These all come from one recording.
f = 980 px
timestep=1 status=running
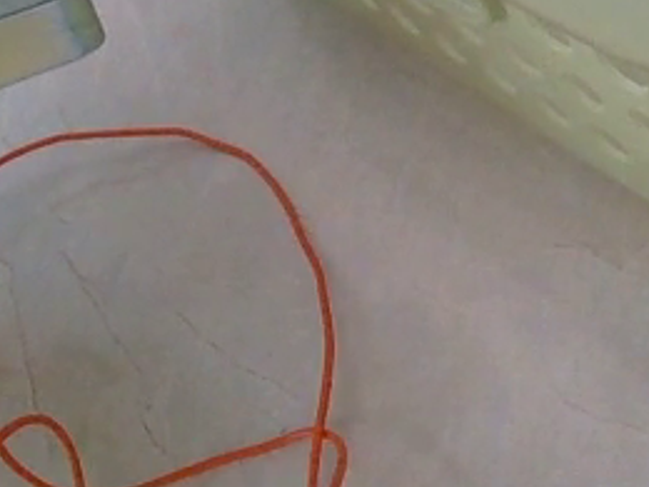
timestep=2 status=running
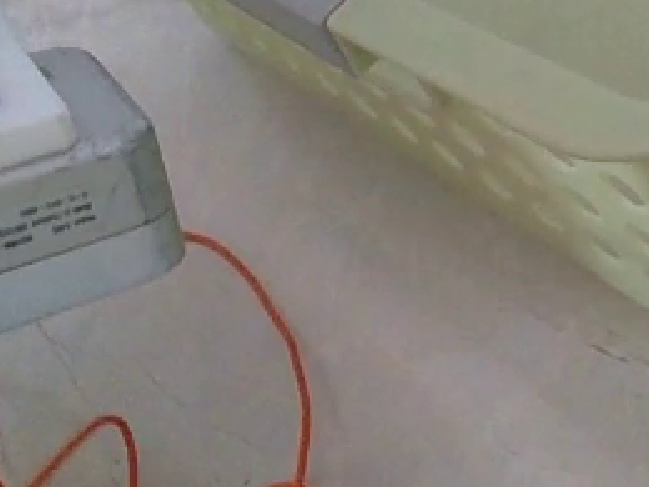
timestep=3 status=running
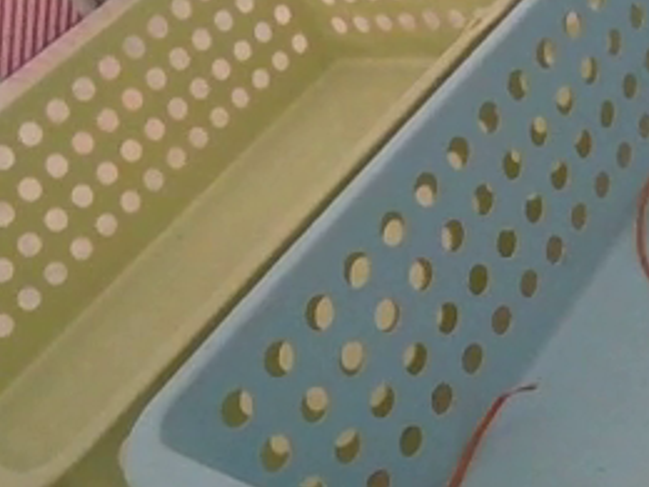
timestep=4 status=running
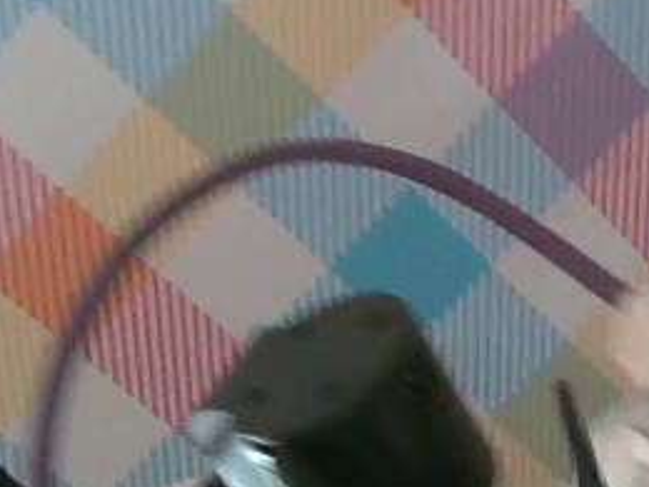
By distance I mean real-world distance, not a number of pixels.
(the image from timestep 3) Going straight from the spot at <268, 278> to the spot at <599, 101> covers 128 mm.
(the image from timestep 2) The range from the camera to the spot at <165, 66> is 307 mm.
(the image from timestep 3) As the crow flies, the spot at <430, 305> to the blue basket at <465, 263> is 16 mm.
